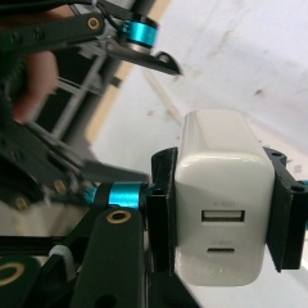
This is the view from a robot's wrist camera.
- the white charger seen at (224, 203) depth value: 8.3 centimetres
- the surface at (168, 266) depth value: 8.5 centimetres
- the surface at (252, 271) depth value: 9.0 centimetres
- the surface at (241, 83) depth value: 37.0 centimetres
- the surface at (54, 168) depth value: 16.2 centimetres
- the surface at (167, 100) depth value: 47.3 centimetres
